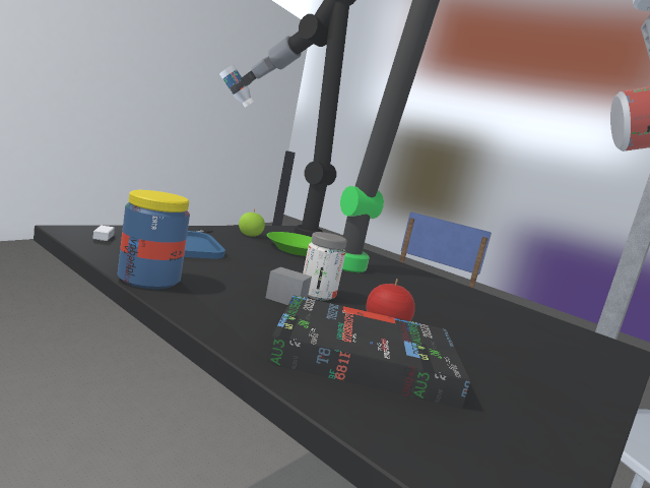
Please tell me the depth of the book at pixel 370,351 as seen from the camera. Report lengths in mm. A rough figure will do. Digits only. 496
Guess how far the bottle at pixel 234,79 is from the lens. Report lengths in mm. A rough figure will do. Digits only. 1223
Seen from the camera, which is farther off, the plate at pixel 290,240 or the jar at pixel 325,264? plate
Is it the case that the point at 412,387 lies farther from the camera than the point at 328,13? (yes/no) No.
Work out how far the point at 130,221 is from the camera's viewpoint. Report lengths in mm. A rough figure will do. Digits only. 609
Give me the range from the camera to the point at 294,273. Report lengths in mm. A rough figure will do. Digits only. 691
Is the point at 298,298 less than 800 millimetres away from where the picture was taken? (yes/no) Yes.
